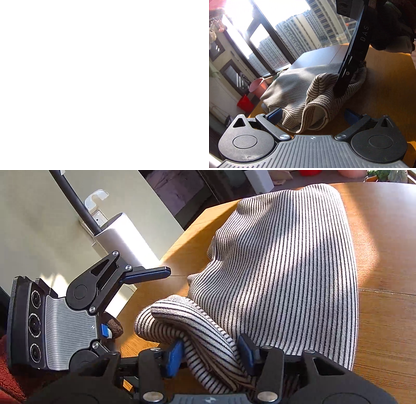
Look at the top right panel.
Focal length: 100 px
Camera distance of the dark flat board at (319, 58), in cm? about 38.8 centimetres
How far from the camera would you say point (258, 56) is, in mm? about 1617 millimetres
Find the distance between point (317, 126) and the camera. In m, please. about 0.141 metres
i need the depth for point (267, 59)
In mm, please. about 1701 millimetres
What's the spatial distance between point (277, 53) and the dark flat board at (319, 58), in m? about 1.330 metres
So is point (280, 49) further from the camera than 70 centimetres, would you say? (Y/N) Y
